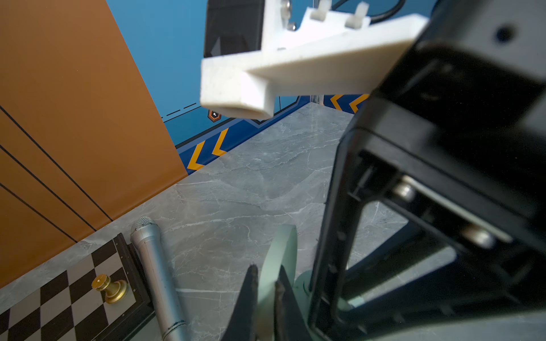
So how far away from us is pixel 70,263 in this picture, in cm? Around 37.6 centimeters.
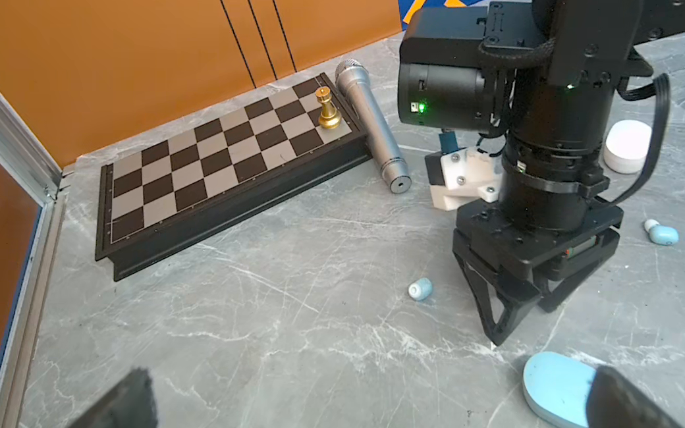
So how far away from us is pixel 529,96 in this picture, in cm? Around 24.4 centimeters.
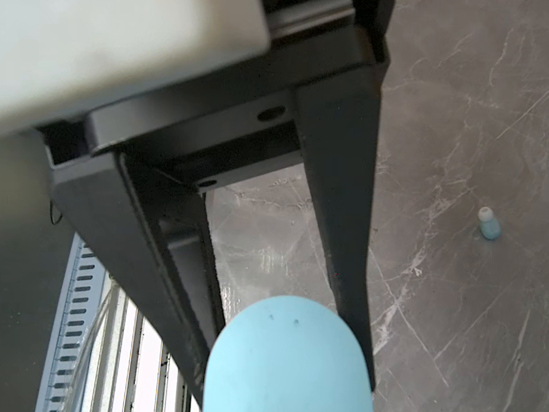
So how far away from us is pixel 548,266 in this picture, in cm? Around 32.9 centimeters.
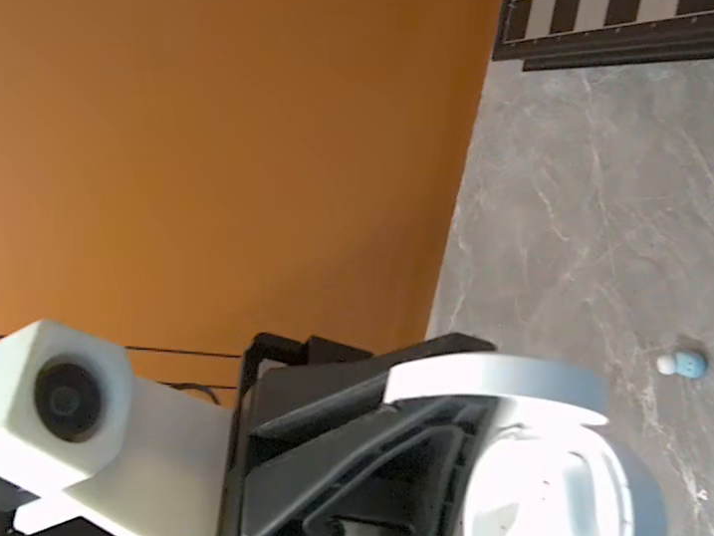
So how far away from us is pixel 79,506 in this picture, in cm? Around 18.5 centimeters.
